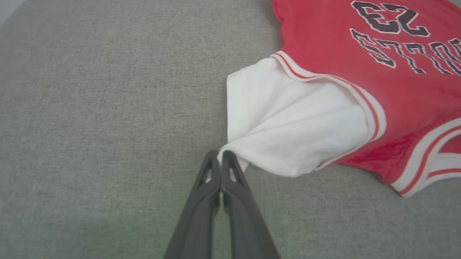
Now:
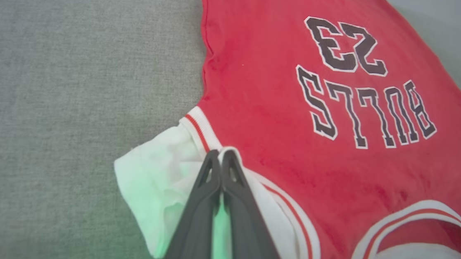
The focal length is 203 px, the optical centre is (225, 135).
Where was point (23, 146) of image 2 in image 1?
[177, 144]
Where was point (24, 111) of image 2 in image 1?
[173, 120]
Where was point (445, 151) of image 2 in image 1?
out of view
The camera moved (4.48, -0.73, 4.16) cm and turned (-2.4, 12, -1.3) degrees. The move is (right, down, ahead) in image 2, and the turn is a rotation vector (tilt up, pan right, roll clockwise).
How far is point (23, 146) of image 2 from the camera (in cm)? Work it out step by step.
Same point in image 1: (177, 144)
Lens distortion: too large to triangulate
Depth by eye ~ 11.3 cm
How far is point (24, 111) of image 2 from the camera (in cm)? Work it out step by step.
Same point in image 1: (173, 120)
Lens distortion: too large to triangulate
Depth by eye ~ 12.0 cm
